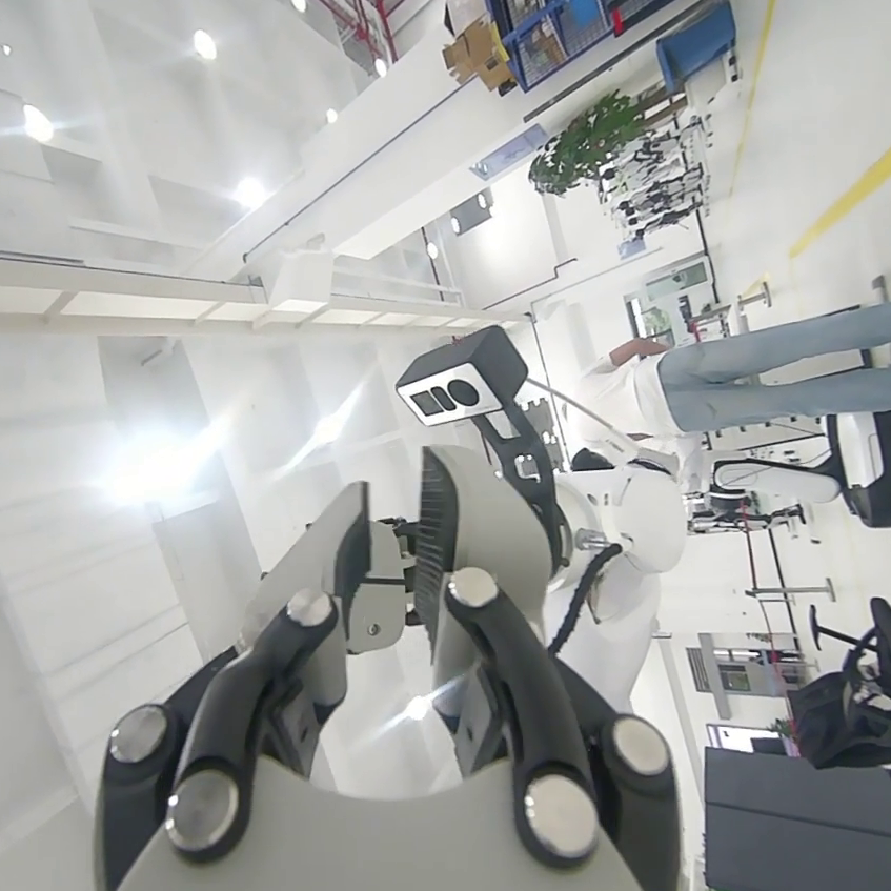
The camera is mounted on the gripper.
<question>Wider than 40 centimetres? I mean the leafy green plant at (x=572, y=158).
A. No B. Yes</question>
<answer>B. Yes</answer>
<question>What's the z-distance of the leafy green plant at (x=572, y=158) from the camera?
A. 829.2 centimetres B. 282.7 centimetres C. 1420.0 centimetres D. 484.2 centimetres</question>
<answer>D. 484.2 centimetres</answer>
